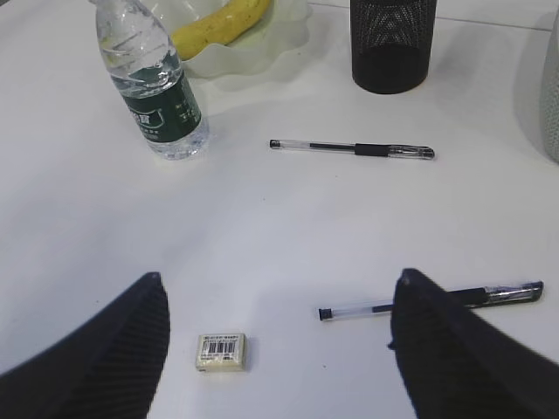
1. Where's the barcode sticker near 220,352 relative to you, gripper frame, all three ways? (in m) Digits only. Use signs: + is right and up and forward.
[-0.036, -0.143, 0.119]
